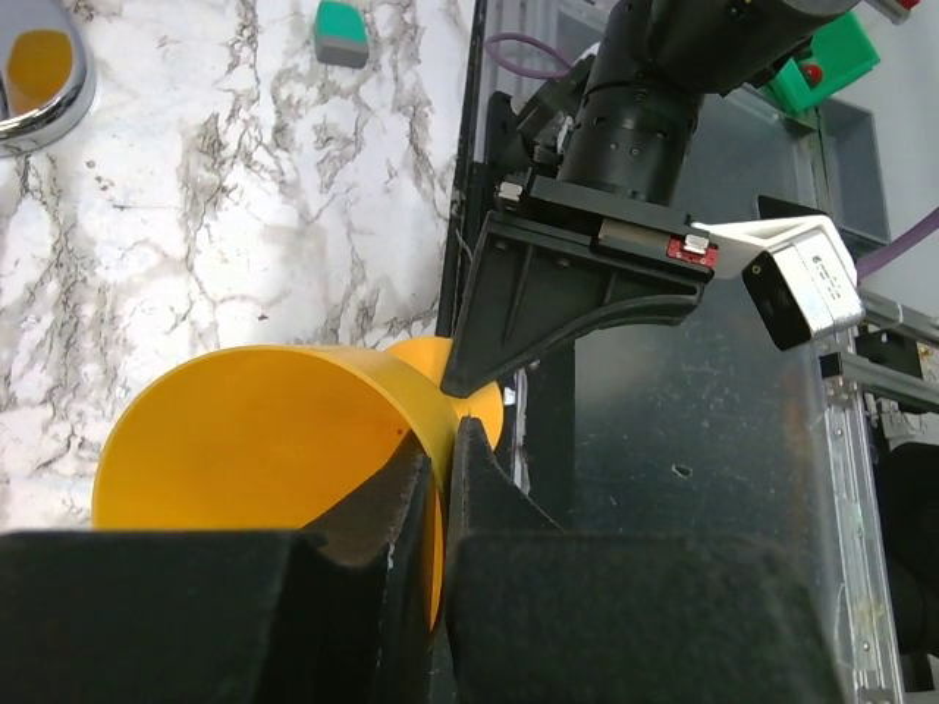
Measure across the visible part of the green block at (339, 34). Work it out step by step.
Actual size ≈ 4.5 cm
Edges: (314, 34), (366, 34)
Size in the image = 366 - 314 = 52 px
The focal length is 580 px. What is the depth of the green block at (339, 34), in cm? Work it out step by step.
Depth = focal length * actual size / size in the image = 580 * 4.5 / 52 = 50.2 cm
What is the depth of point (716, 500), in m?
0.596
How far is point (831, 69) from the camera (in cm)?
87.6
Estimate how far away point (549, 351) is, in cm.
27.1
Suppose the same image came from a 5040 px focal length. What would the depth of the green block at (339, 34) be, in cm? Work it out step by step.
Depth = focal length * actual size / size in the image = 5040 * 4.5 / 52 = 436.2 cm
